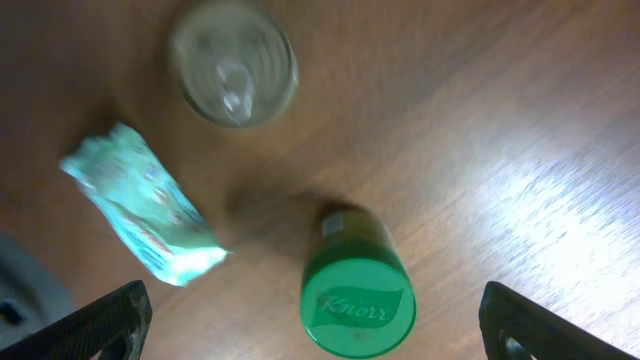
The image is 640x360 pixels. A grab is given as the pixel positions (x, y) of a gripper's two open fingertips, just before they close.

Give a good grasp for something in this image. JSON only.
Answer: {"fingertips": [[112, 235], [183, 158]]}

